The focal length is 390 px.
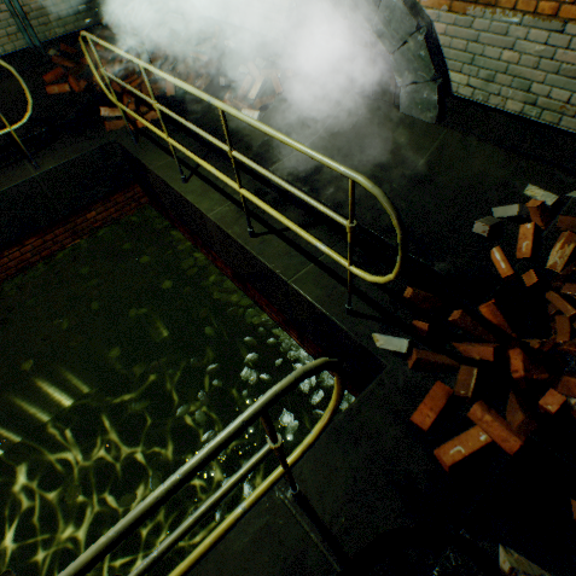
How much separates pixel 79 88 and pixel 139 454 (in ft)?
21.0

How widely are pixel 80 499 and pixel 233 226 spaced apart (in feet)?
20.7

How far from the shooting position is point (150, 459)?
24.5 feet

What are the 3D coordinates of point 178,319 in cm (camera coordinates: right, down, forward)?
(-229, 62, 816)

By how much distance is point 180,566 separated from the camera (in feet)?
5.56

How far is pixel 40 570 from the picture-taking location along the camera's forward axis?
21.8ft

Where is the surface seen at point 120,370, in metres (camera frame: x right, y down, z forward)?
(-3.33, 1.60, 7.84)

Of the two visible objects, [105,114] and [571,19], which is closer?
[571,19]

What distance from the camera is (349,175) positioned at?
78.8 inches

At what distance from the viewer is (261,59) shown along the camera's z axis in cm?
502

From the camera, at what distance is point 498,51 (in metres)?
3.06

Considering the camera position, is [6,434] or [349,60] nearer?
[349,60]

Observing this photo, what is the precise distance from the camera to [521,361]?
2.55 meters

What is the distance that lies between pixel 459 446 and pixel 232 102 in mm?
4667

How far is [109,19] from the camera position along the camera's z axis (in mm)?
6081

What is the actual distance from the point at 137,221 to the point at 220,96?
88.0 inches

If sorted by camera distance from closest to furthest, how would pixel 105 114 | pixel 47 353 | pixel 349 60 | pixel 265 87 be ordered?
pixel 349 60 → pixel 265 87 → pixel 105 114 → pixel 47 353

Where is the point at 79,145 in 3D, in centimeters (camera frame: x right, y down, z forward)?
(-280, -193, 509)

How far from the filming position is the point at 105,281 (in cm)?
644

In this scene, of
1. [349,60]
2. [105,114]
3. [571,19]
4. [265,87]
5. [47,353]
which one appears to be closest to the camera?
[571,19]

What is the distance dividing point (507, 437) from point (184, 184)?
12.4ft

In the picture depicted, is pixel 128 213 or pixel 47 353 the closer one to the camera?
pixel 128 213

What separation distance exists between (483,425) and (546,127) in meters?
2.47
